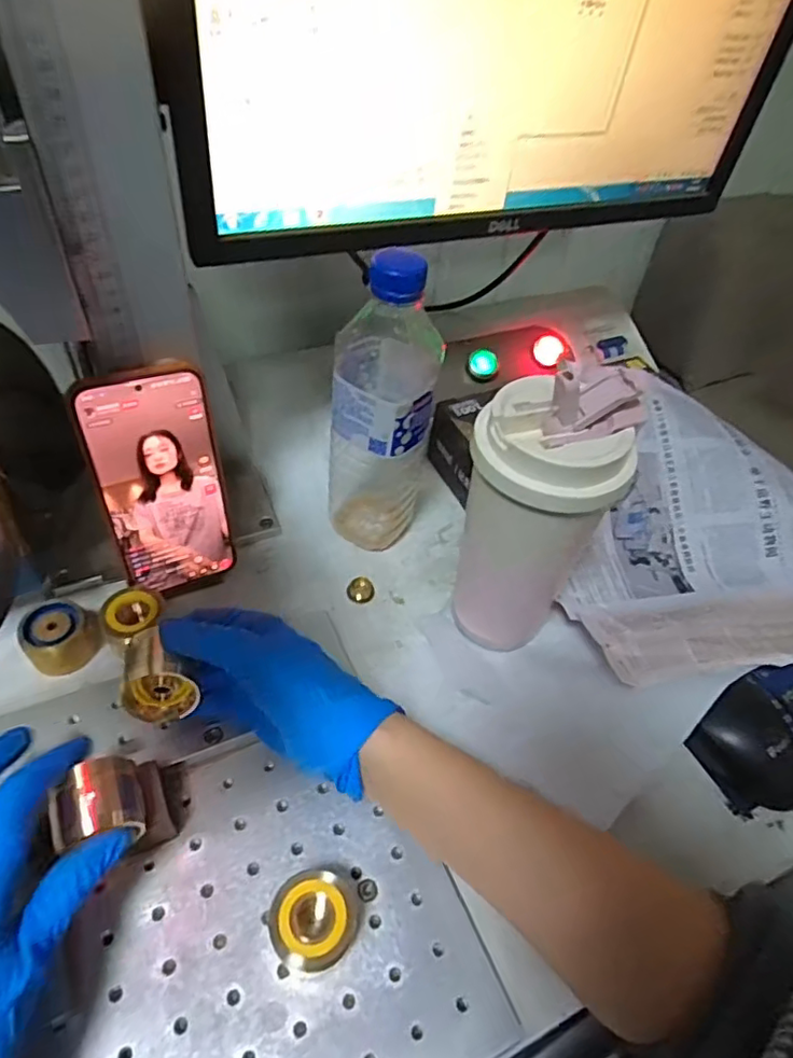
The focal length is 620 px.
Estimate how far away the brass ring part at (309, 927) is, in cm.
30.8
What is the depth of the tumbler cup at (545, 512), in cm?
38.5
